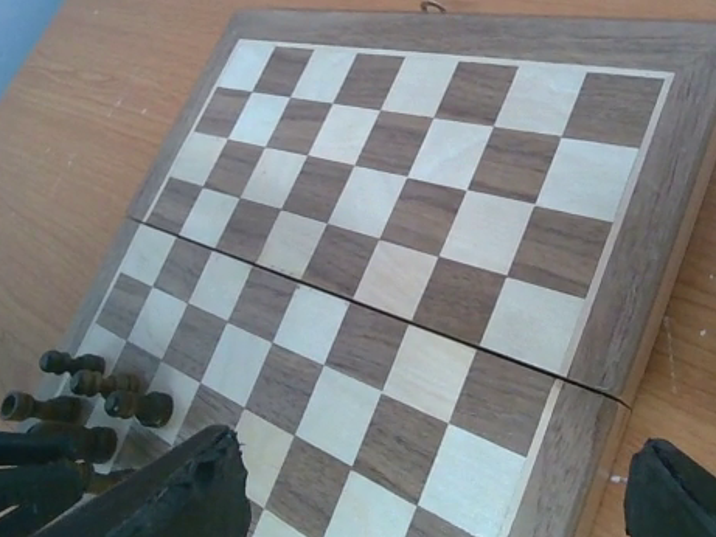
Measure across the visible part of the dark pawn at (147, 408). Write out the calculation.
Physical size ≈ 2.9 cm
Endpoints: (104, 405), (172, 411)
Size in the image = √((172 - 104)² + (411 - 405)²) = 68 px
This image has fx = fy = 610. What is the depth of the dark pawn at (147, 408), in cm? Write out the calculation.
Distance from the camera = focal length × physical size / size in the image = 610 × 2.9 / 68 = 26.0 cm
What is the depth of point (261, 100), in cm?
32.7
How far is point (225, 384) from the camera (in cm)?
26.8
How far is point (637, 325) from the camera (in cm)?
19.8
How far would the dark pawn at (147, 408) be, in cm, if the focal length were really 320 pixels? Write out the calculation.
Distance from the camera = focal length × physical size / size in the image = 320 × 2.9 / 68 = 13.6 cm
